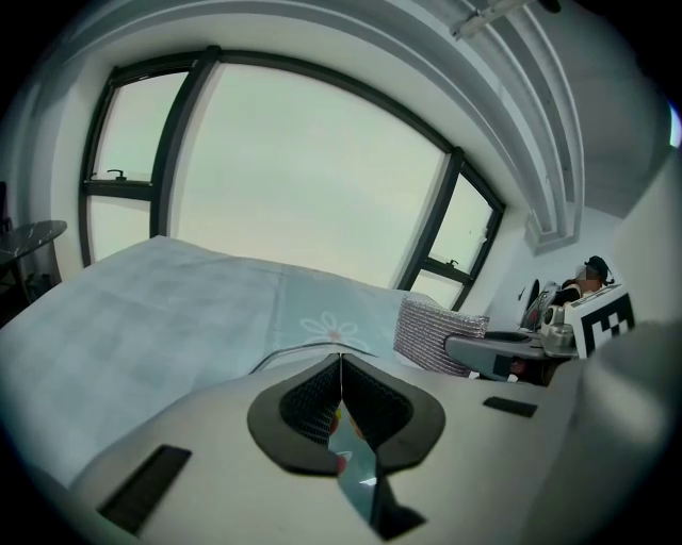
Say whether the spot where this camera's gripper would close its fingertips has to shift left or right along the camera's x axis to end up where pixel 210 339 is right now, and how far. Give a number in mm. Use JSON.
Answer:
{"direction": "left", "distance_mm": 225}

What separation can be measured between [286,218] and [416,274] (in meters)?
0.948

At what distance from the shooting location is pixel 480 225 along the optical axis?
1.178 m

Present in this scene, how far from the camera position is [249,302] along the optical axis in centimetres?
34.2

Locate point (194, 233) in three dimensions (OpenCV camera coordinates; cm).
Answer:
(-85.5, -24.5, 73.6)

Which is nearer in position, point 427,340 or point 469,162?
point 427,340

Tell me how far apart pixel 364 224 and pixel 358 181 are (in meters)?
0.260

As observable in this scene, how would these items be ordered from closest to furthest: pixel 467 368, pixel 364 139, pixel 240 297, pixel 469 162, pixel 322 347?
pixel 467 368 < pixel 322 347 < pixel 240 297 < pixel 364 139 < pixel 469 162

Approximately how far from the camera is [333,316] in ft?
1.343

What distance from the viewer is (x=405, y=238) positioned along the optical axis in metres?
1.079

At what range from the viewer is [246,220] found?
0.795 meters

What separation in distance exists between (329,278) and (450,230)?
109.6 centimetres

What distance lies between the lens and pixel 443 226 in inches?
42.50

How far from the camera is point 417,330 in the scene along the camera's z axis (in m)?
0.188

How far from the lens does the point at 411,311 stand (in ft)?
0.653

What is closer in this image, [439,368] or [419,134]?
[439,368]

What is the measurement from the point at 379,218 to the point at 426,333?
920 millimetres

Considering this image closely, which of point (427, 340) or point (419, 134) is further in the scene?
point (419, 134)

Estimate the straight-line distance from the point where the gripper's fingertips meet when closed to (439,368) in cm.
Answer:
13.4

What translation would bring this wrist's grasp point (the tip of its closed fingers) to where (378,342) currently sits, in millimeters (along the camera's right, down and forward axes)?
(86, 110, 258)

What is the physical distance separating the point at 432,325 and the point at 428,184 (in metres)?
1.166

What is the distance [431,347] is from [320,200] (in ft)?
2.883

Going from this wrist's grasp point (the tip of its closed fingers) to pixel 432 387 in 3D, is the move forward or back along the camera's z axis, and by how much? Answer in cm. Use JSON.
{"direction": "back", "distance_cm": 5.0}

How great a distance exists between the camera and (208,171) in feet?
2.067

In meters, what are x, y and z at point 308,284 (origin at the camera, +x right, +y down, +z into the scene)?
(-0.106, 0.032, 0.531)

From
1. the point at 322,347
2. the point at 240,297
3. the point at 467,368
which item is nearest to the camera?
the point at 467,368

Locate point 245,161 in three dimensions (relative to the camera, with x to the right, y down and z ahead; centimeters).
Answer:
(-49.7, -60.2, 66.7)
